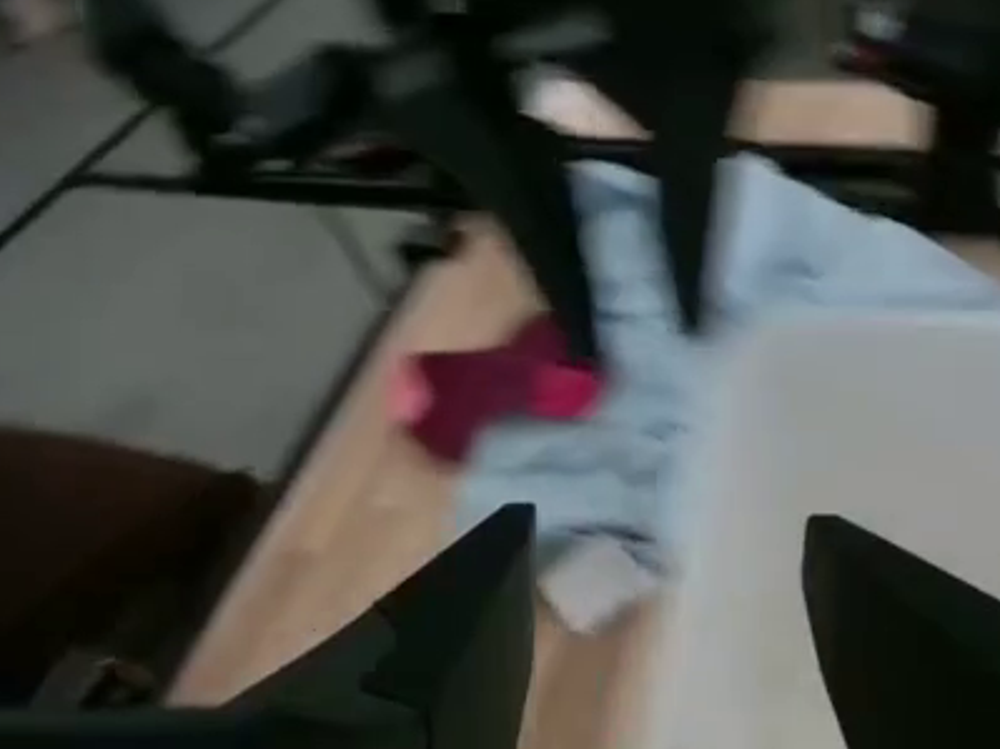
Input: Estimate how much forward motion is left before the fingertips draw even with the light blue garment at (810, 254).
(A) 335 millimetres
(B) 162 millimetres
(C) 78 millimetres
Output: A
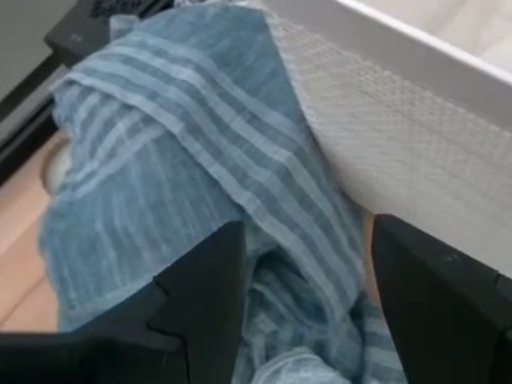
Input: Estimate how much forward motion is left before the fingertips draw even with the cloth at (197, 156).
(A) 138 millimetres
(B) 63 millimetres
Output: A
